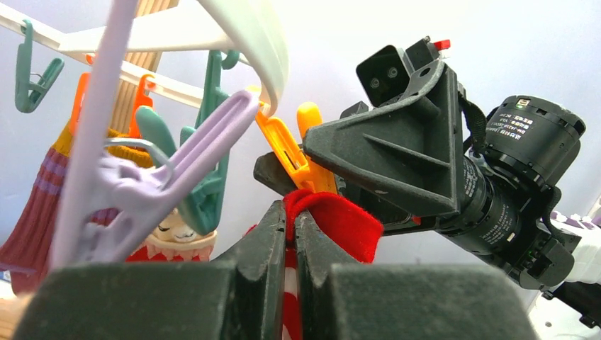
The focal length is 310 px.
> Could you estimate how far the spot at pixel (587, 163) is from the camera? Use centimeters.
58.1 centimeters
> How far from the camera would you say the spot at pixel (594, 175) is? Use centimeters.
58.4 centimeters
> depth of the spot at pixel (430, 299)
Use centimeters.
3.1 centimeters
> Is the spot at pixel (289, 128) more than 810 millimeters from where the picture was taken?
no
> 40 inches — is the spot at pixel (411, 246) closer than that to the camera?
yes
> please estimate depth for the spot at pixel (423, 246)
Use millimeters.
648 millimeters
